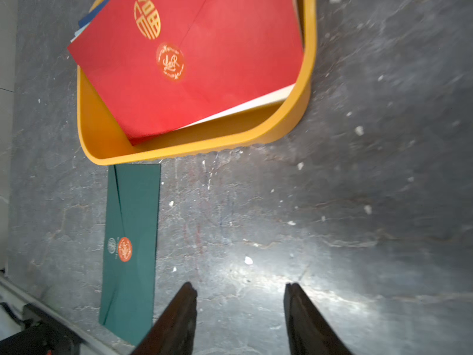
Query: Suppose the planner flips the frame vertically. Which side, right or left, holds the round orange-red seal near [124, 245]?
(a) left
(b) right
Result: (a)
Query: With pixel columns counted from the left edge, is the centre column minus the dark green envelope's column positive or negative?
(a) negative
(b) positive
Result: (b)
Query: To tow the dark green envelope closer to the centre of the photo, which side of it should the rope be tied to, right or left?
(a) left
(b) right
Result: (b)
Query: To slip past the round orange-red seal without contact, should the gripper travel along the right or left part of the frame?
(a) right
(b) left
Result: (a)
